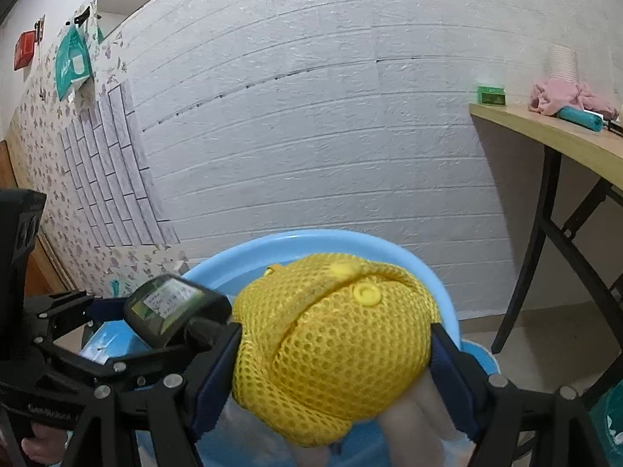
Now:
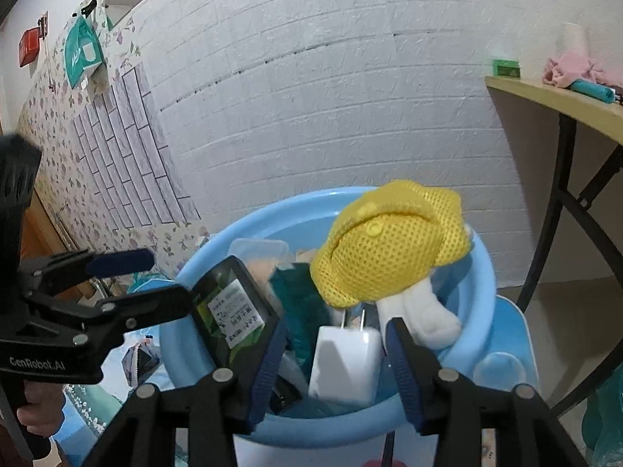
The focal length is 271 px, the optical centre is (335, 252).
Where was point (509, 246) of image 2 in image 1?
[491, 276]
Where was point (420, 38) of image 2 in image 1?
[404, 64]
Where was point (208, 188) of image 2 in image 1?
[187, 212]
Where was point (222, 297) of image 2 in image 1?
moved
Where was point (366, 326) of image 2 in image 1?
moved
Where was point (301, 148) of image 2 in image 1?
[280, 177]
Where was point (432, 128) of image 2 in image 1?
[413, 158]
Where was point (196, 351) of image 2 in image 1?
hidden
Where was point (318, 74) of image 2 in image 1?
[298, 100]
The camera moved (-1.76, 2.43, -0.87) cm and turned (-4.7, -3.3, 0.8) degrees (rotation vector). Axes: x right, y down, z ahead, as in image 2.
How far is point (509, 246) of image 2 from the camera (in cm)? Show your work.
In image 1: (491, 276)
Lens distortion: too large to triangulate
Depth ≈ 69.9 cm
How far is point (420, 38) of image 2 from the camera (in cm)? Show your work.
In image 1: (404, 64)
Lens distortion: too large to triangulate
Depth ≈ 42.0 cm
